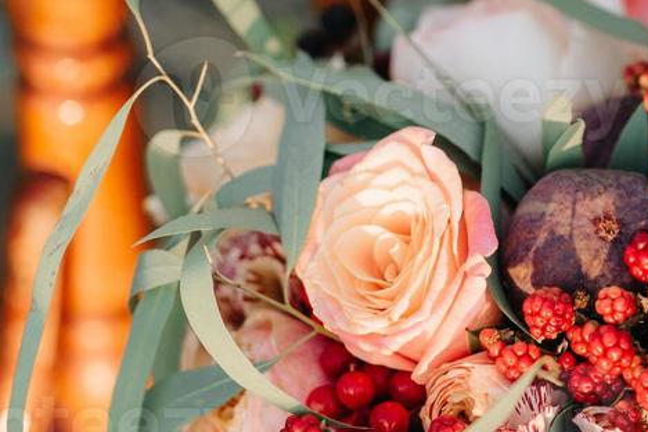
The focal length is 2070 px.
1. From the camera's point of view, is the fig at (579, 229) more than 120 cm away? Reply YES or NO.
NO
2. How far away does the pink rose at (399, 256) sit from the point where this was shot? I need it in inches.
The camera is 20.0 in from the pink rose at (399, 256).
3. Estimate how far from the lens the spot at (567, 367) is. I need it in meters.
Maybe 0.504 m.
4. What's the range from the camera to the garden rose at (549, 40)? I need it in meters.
Depth: 0.570 m.
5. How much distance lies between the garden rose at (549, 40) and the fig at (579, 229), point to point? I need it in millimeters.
Approximately 82 mm.
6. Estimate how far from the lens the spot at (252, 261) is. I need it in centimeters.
The spot at (252, 261) sits about 56.0 cm away.
